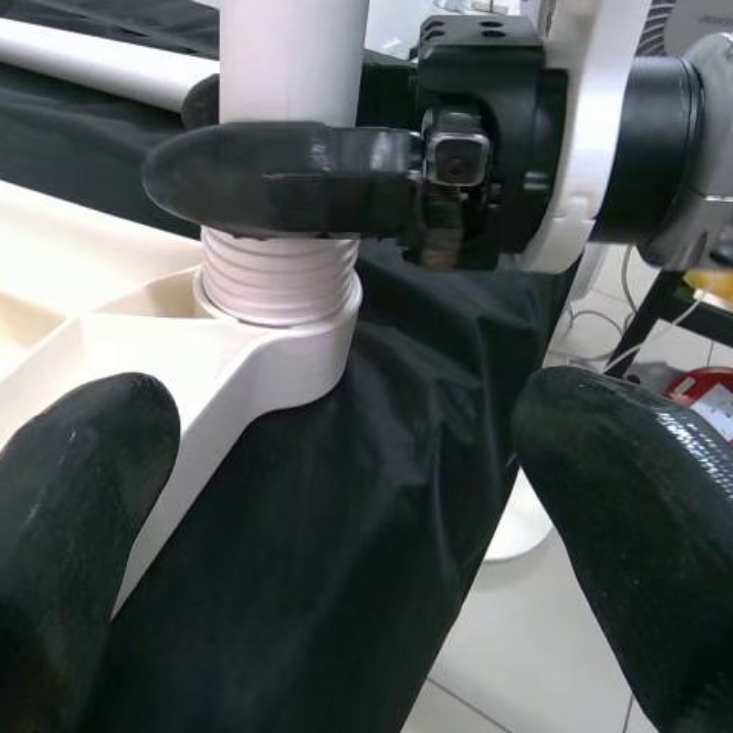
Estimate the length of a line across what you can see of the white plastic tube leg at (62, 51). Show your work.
Real size ≈ 2.7 cm
Edge pixels: (58, 76), (66, 33)
Apparent size = √((66 - 58)² + (76 - 33)²) = 44 px
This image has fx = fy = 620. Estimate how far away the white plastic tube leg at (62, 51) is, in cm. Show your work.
Distance = focal length × real size / apparent size = 620 × 2.7 / 44 = 38.0 cm
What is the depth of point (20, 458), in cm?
6.8
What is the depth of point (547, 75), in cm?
14.1
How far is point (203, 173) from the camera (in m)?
0.15
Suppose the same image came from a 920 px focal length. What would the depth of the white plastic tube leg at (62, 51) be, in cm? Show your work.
Distance = focal length × real size / apparent size = 920 × 2.7 / 44 = 56.5 cm
